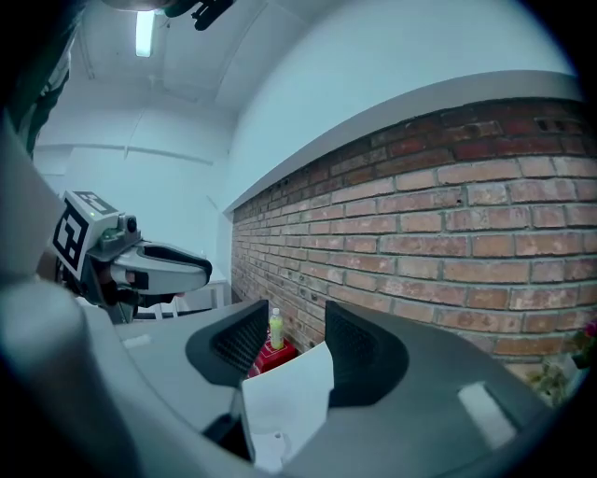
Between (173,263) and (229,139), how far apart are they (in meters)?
2.322

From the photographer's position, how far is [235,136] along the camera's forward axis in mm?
1542

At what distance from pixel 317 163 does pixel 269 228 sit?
0.505m

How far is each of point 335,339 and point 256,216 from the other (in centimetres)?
110.6

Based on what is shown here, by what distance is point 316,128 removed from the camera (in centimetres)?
40.7

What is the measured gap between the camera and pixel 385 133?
1.171 feet

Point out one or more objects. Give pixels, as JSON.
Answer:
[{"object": "white tabletop", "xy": [291, 391]}]

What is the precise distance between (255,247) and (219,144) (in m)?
1.683

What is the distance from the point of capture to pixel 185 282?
11.7 centimetres

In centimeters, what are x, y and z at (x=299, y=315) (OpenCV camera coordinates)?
(0.4, 38.6, 62.2)

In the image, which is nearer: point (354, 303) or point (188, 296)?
point (354, 303)

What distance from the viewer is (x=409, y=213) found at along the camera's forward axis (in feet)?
1.048

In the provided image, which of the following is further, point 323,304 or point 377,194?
point 323,304

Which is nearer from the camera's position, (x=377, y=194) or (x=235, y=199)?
(x=377, y=194)

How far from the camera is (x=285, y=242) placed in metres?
0.753

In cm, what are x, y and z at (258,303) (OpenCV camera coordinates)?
(-2.7, 4.7, 8.9)

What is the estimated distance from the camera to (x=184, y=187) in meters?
1.409

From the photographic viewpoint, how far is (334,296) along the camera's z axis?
0.488 m
